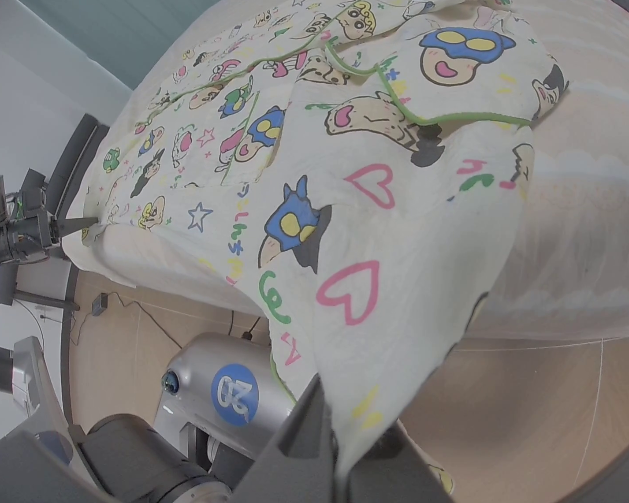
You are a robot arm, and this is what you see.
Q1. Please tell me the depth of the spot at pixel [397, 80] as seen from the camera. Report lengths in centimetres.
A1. 10.9 cm

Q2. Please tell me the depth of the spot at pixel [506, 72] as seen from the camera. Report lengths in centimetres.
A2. 7.9 cm

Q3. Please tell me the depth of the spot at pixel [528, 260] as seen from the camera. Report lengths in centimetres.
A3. 7.8 cm

